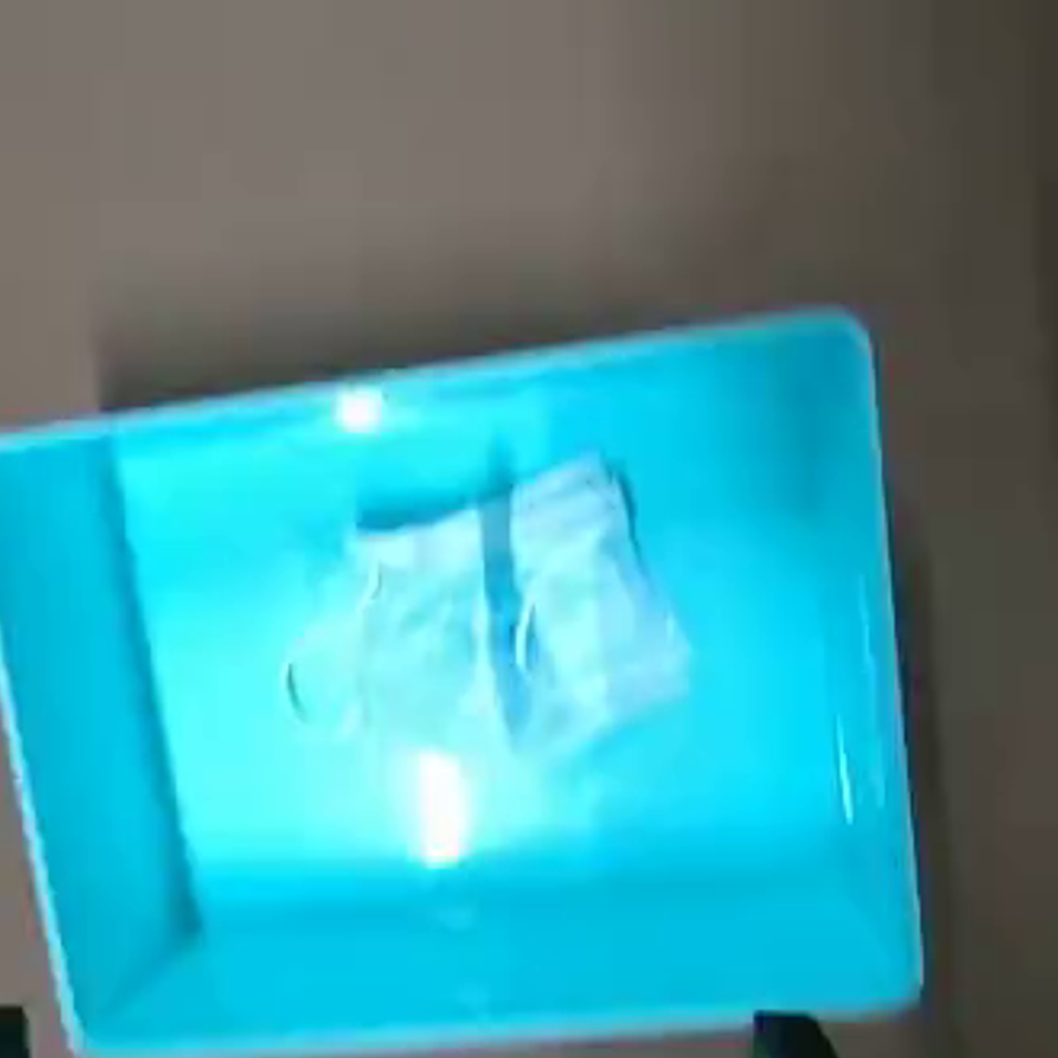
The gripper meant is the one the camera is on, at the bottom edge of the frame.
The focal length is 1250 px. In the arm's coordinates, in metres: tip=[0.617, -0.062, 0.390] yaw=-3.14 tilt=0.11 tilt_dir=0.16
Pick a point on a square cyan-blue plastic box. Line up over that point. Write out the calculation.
Square cyan-blue plastic box: at (75, 803)
Spot straight below the gripper: (555, 630)
Error right in the picture ≈ -0.185 m
Error up in the picture ≈ -0.065 m
Picture right, in the arm's axes = (cos(yaw), sin(yaw)) = (cos(-3.14), sin(-3.14)) = (-1.000, -0.002)
Picture up, in the arm's axes = (-sin(yaw), cos(yaw)) = (0.002, -1.000)
Move = error right × picture right + error up × picture up = -0.185 × (-1.000, -0.002) + (-0.065) × (0.002, -1.000) = (0.185, 0.065) m
New position = tip + move = (0.617, -0.062) + (0.185, 0.065) = (0.802, 0.003) m
Distance to move = √(0.185² + 0.065²) = 0.196 m
Lined up before the move (within 0.02 m)? 0.196 ≥ 0.02, so no
